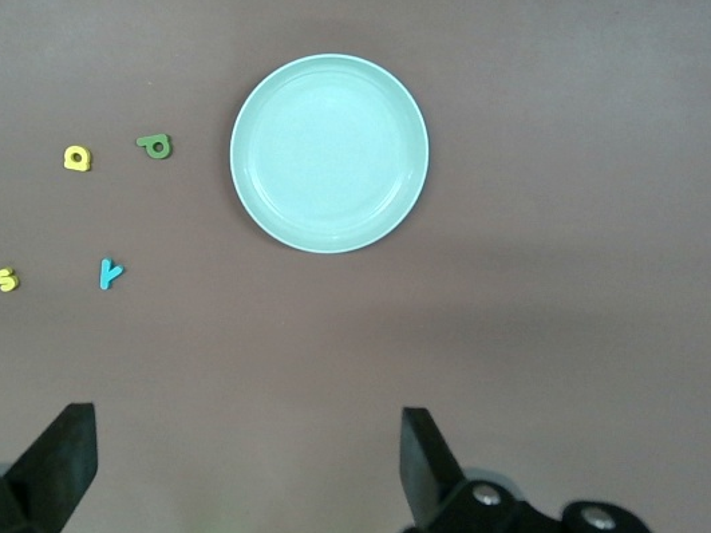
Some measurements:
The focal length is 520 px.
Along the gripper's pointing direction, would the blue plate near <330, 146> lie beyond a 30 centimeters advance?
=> Yes.
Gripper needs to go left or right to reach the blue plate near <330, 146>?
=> right
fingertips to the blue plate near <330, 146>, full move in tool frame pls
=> Right by 5.9 centimeters, up by 10.2 centimeters, forward by 38.8 centimeters.
